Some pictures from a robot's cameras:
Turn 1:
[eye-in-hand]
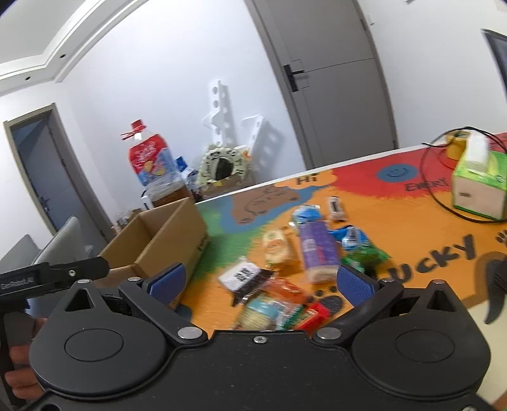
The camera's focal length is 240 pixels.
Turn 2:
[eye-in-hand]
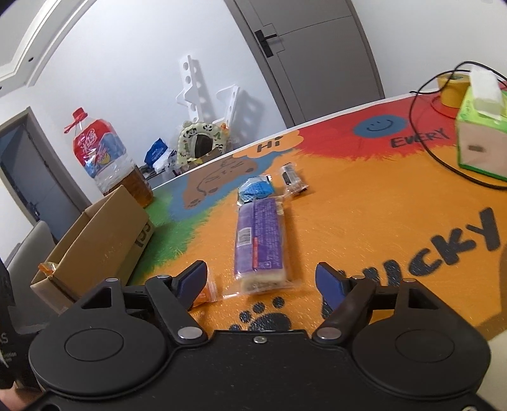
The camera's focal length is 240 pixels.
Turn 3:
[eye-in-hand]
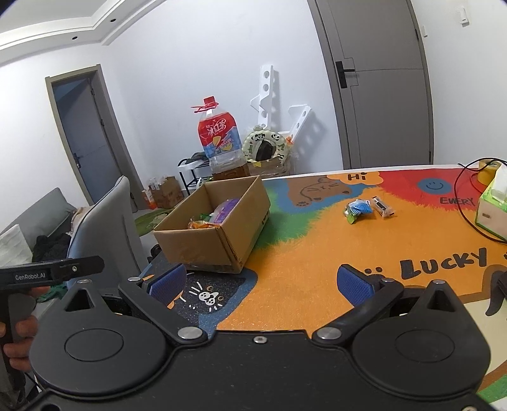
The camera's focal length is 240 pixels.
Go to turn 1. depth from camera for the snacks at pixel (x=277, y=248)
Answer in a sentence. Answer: It's about 0.340 m away.
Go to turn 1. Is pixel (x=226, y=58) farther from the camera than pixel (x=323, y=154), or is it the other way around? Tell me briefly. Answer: Pixel (x=323, y=154), I'd say.
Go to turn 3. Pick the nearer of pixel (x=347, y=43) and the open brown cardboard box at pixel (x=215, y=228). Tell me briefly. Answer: Should be the open brown cardboard box at pixel (x=215, y=228).
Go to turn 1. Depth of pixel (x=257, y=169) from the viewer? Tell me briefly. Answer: Around 2.125 m.
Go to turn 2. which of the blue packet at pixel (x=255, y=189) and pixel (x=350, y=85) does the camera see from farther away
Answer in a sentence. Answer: That would be pixel (x=350, y=85).
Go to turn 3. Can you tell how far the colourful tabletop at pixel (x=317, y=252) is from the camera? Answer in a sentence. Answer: The camera is 0.401 m from the colourful tabletop at pixel (x=317, y=252).
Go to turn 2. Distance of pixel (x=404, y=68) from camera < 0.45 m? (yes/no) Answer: no
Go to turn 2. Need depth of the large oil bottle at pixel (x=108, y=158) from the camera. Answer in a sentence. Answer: It's about 0.438 m away.
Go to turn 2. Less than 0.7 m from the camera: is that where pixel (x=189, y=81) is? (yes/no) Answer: no
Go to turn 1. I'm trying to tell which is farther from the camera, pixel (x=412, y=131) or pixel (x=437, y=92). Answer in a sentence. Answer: I'd go with pixel (x=412, y=131).
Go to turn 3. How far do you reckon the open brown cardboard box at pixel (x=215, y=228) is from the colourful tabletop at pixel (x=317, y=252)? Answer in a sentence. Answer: My estimate is 0.180 m.
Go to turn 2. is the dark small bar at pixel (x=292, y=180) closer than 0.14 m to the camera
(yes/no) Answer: no
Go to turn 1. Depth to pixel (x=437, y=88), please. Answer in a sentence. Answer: I'd estimate 0.843 m.
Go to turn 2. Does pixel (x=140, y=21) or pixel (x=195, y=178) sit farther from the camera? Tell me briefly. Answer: Probably pixel (x=140, y=21).
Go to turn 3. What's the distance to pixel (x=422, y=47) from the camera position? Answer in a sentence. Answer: I'd estimate 1.222 m.
